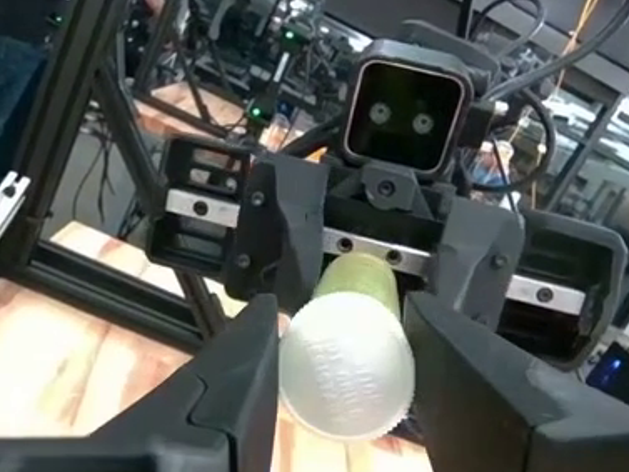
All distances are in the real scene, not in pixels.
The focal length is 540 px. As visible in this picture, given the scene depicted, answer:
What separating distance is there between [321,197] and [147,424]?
13.8cm

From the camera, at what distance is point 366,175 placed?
0.713 ft

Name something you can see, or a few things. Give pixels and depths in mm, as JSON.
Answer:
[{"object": "white cap", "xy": [344, 371], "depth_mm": 97}]

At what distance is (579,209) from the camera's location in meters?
5.102

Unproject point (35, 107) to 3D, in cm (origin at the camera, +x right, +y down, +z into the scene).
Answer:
(-24.5, -11.3, 46.9)

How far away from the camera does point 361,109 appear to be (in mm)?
224

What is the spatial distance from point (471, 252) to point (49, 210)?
45.1 centimetres

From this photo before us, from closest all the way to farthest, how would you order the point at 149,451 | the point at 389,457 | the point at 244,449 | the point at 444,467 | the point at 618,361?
1. the point at 149,451
2. the point at 244,449
3. the point at 444,467
4. the point at 389,457
5. the point at 618,361

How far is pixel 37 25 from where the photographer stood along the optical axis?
1790mm

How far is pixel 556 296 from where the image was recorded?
0.213 m

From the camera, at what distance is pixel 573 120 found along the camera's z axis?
4.922m

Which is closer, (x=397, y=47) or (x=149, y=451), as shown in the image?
(x=149, y=451)

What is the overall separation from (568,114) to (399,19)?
1.741 meters

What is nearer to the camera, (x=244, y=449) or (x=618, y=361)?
(x=244, y=449)

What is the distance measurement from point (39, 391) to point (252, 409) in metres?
0.410

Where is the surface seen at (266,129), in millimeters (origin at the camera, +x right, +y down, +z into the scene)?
(-145, -318, 1619)

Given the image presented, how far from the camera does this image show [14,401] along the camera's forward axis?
394 mm

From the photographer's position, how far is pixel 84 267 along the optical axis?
1.865 ft
